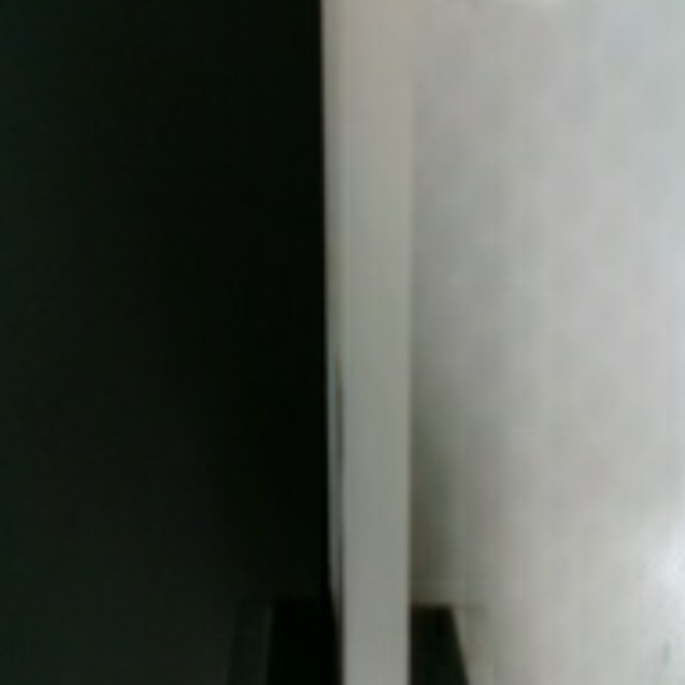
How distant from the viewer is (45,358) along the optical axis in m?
0.10

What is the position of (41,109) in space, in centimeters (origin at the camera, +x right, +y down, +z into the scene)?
(-4.9, -2.1, 9.1)

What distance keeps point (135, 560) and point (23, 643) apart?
22 millimetres

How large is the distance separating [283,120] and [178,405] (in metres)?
0.03

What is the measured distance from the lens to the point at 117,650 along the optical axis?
105 millimetres

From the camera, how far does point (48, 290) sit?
3.74 inches

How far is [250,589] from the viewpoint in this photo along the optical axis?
107mm

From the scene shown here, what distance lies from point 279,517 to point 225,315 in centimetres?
2.4

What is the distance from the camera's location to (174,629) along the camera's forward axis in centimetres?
10.6

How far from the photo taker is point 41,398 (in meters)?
0.10

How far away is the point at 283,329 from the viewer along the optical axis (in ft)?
0.33

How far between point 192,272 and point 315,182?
0.02m

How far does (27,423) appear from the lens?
97mm

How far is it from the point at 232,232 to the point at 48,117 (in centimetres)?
3.1

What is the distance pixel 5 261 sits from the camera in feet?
0.31

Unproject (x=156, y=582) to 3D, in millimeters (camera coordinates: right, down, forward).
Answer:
(-34, 25, 104)

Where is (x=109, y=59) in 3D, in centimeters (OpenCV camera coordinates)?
(-3.8, -2.6, 9.2)
